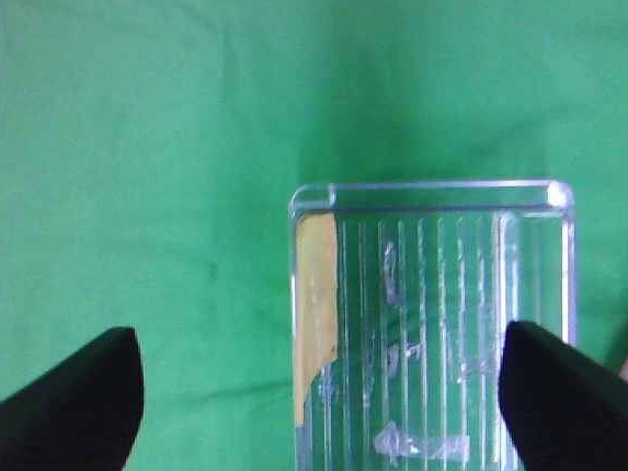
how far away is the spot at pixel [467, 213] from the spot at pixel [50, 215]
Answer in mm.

~225 mm.

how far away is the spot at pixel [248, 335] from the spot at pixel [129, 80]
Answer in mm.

~151 mm.

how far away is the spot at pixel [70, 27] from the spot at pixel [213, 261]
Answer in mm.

~142 mm.

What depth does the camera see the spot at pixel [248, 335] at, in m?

~0.302 m.

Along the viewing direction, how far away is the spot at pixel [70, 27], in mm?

~283 mm.

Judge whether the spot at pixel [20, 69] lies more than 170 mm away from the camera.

Yes.

